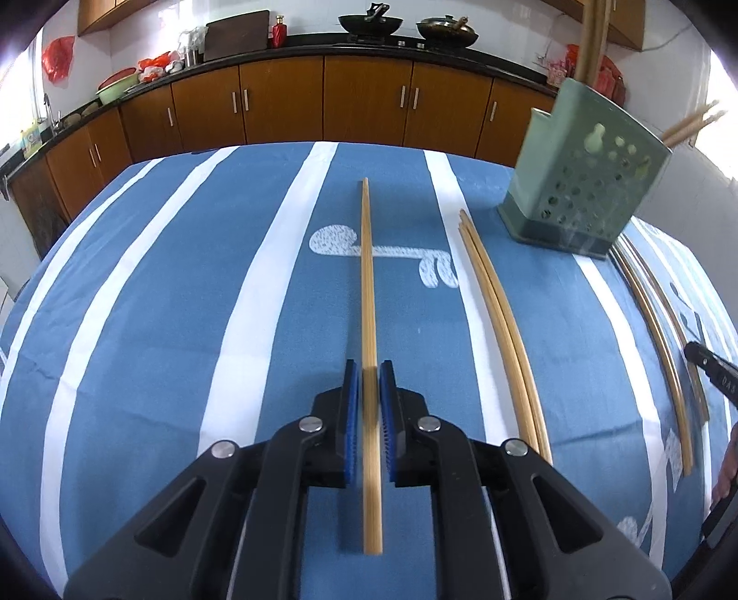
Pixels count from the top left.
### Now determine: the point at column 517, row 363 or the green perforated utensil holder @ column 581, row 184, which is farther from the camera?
The green perforated utensil holder @ column 581, row 184

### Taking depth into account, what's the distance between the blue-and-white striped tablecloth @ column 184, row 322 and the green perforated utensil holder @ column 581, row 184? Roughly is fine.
Approximately 30 centimeters

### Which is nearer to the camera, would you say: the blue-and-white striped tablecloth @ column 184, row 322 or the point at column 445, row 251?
The blue-and-white striped tablecloth @ column 184, row 322

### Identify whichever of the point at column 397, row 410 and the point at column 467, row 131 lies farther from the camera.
The point at column 467, row 131

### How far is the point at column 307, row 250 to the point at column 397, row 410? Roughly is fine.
Approximately 13 centimeters

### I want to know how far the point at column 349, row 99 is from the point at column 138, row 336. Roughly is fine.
Approximately 129 centimeters

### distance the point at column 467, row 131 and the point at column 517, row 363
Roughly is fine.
Approximately 139 centimeters

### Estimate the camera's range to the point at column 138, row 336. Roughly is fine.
Approximately 13 centimeters

